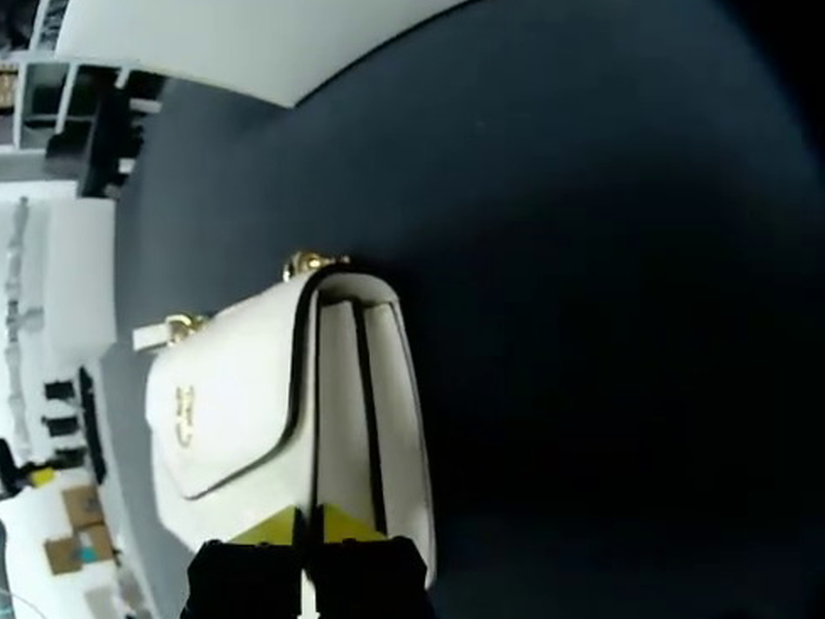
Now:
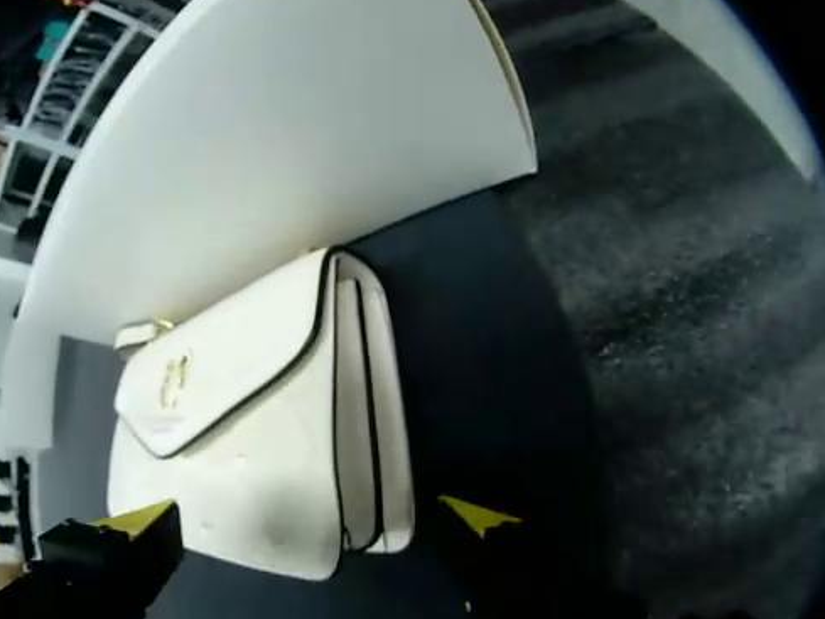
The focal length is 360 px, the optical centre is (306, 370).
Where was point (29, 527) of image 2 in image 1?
[98, 444]
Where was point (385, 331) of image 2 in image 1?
moved
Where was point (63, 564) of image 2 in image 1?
on the gripper
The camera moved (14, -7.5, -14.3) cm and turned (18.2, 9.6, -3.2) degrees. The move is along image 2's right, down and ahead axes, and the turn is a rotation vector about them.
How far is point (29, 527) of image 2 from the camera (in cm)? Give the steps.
Same point in image 1: (98, 444)
Lens distortion: too large to triangulate
Depth ≈ 149.6 cm
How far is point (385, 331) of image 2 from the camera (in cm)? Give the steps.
Same point in image 1: it moved, so can't triangulate
Depth ≈ 14.5 cm
